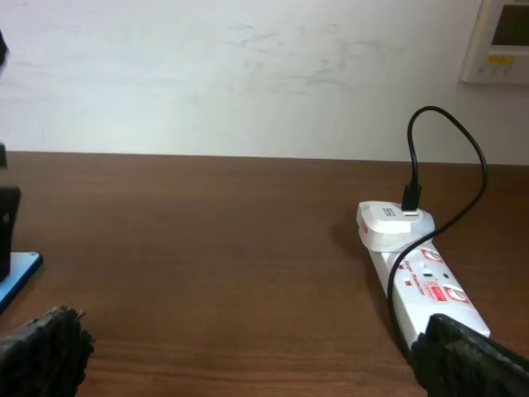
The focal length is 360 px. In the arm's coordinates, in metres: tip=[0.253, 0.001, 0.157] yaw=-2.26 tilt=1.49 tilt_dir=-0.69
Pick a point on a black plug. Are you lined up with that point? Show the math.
Black plug: pixel (413, 189)
Spot straight below the gripper: below the image
Gap right in the image ~ 0.161 m
Gap up in the image ~ 0.253 m
Image right, in the arm's axes = (cos(yaw), sin(yaw)) = (cos(-2.26), sin(-2.26)) = (-0.636, -0.772)
Image up, in the arm's axes = (-sin(yaw), cos(yaw)) = (0.772, -0.636)
Move = gap right * image right + gap up * image up = 0.161 * (-0.636, -0.772) + 0.253 * (0.772, -0.636) = (0.093, -0.285) m
New position = tip + move = (0.253, 0.001) + (0.093, -0.285) = (0.346, -0.284) m
Distance to move = sqrt(0.093**2 + (-0.285)**2) = 0.300 m
Lined up (within 0.02 m)? 0.300 >= 0.02, so no
